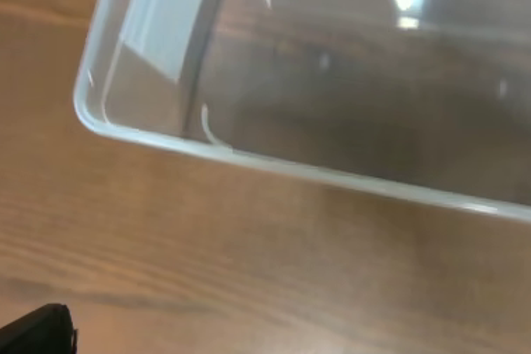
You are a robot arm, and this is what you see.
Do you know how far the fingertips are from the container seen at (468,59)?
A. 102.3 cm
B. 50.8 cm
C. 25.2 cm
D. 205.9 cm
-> C.
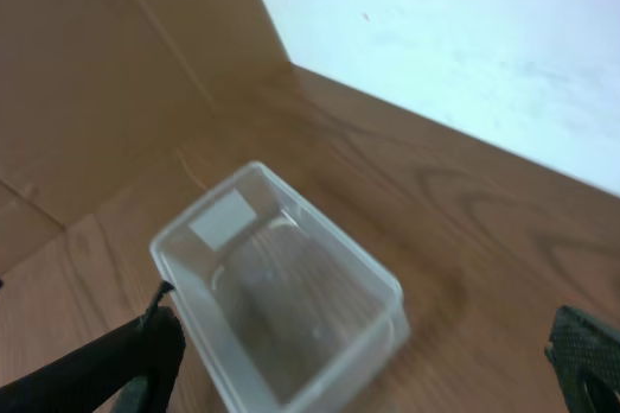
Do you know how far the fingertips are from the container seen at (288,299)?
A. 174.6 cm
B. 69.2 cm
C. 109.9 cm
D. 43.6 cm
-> D.
